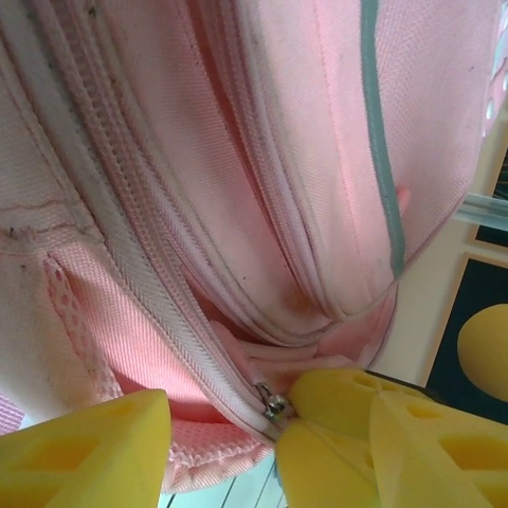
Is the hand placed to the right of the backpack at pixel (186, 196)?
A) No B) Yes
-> B) Yes
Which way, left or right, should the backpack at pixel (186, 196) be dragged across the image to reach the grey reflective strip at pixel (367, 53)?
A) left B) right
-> B) right
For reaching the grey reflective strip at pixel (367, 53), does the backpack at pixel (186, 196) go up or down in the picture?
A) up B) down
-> A) up
